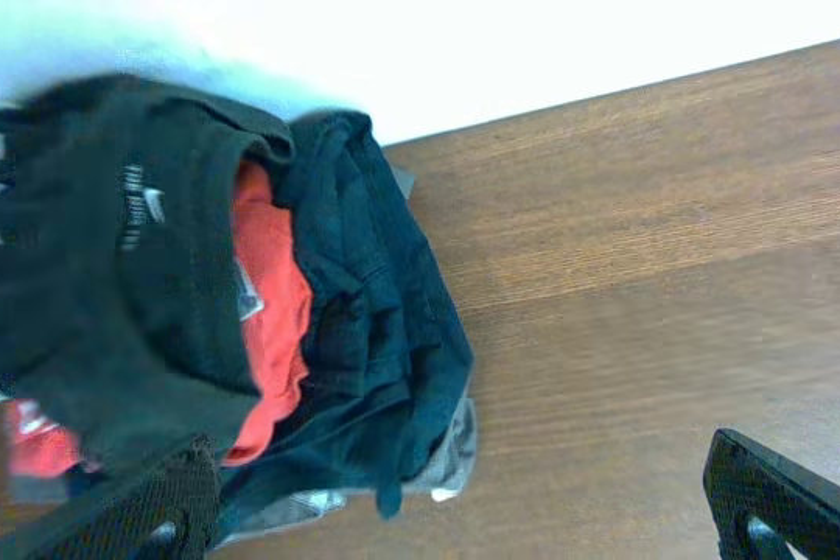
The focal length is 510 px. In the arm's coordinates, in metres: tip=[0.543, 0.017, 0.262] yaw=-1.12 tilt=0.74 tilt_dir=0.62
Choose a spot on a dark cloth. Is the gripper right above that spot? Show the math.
Dark cloth: at (106, 335)
Going straight down, the gripper lands at: (522, 431)
Offset right in the picture ≈ -0.186 m
Offset up in the picture ≈ 0.043 m
Picture right, in the arm's axes = (cos(yaw), sin(yaw)) = (cos(-1.12), sin(-1.12)) = (0.436, -0.900)
Picture up, in the arm's axes = (-sin(yaw), cos(yaw)) = (0.900, 0.436)
Move = offset right × picture right + offset up × picture up = -0.186 × (0.436, -0.900) + 0.043 × (0.900, 0.436) = (-0.042, 0.186) m
New position = tip + move = (0.543, 0.017) + (-0.042, 0.186) = (0.501, 0.203) m
Distance to move = √((-0.042)² + 0.186²) = 0.191 m
Lined up (within 0.02 m)? 0.191 ≥ 0.02, so no
